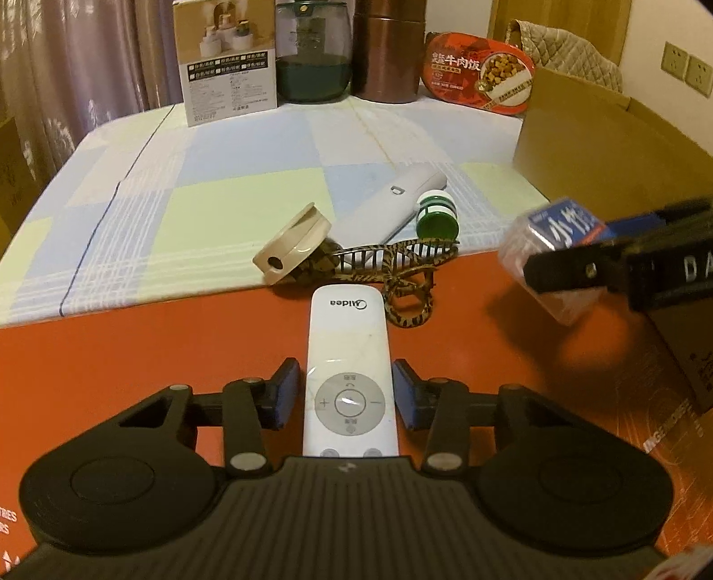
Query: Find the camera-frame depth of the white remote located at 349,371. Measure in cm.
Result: The distance between the lens and the white remote located at 349,371 is 15.0 cm.
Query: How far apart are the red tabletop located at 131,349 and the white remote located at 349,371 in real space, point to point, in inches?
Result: The distance from the red tabletop located at 131,349 to the white remote located at 349,371 is 5.3 in.
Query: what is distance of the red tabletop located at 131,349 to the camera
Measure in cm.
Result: In this image, the depth of the red tabletop located at 131,349 is roughly 16.9 cm.
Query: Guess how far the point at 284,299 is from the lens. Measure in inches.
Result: Seen from the camera, the point at 284,299 lies at a depth of 8.0 in.
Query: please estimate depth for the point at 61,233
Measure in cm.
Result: The point at 61,233 sits 23.1 cm from the camera.
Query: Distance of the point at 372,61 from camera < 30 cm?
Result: no
